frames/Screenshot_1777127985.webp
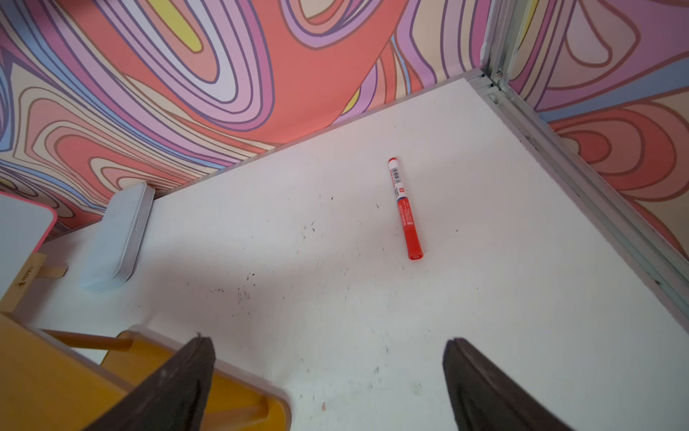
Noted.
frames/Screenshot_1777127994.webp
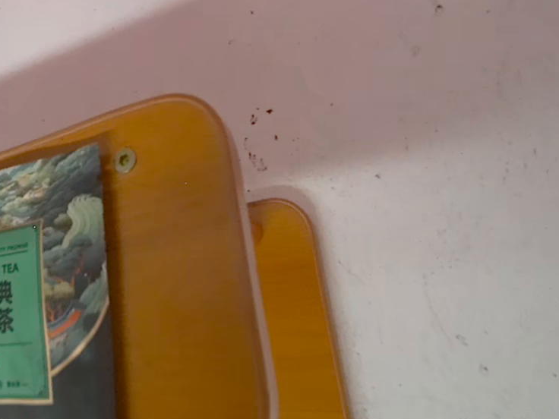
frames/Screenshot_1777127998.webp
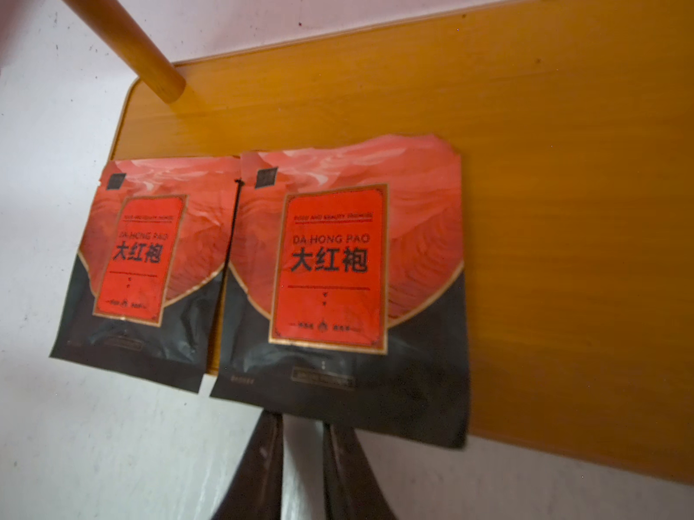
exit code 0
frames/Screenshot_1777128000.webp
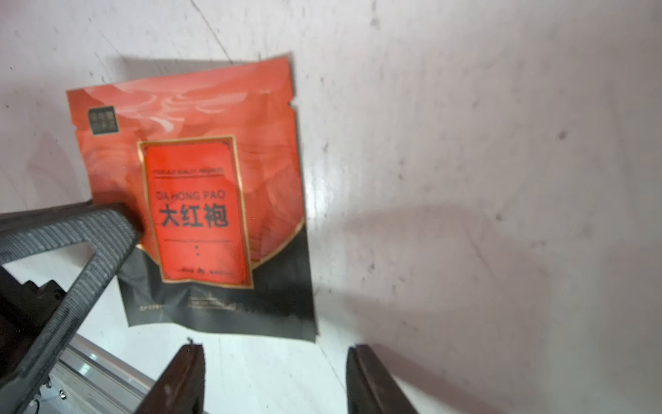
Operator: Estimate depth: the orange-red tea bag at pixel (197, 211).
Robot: Roughly 102 millimetres
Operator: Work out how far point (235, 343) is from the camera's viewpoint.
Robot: Roughly 134 millimetres
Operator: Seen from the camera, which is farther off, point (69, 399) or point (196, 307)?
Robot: Point (69, 399)
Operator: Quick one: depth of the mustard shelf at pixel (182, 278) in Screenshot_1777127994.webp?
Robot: Roughly 139 millimetres
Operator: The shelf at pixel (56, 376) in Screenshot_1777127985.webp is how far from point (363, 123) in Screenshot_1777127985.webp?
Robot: Roughly 451 millimetres
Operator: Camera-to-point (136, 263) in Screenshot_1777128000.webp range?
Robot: Roughly 116 millimetres
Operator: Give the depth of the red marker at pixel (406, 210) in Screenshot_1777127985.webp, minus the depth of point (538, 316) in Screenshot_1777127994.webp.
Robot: 51 millimetres
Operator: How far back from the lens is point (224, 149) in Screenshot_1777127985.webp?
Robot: Roughly 490 millimetres
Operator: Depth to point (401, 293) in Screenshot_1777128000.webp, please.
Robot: Roughly 94 millimetres
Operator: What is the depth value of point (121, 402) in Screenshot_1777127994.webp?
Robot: Roughly 135 millimetres
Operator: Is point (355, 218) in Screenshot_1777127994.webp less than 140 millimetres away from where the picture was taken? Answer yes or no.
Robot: No
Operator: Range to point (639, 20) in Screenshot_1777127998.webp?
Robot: Roughly 104 millimetres
